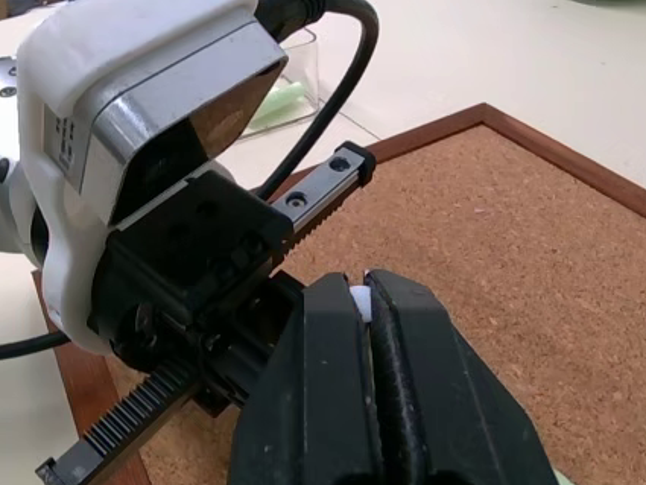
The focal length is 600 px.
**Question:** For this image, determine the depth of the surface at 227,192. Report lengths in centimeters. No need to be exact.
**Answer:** Around 15 centimeters.

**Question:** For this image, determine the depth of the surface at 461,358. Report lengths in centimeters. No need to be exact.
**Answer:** Around 7 centimeters.

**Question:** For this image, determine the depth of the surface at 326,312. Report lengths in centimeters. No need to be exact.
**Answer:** Around 8 centimeters.

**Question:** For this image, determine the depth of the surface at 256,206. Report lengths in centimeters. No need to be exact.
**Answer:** Around 15 centimeters.

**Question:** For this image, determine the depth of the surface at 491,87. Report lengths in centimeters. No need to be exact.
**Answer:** Around 44 centimeters.

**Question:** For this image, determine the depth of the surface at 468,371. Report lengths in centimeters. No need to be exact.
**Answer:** Around 7 centimeters.

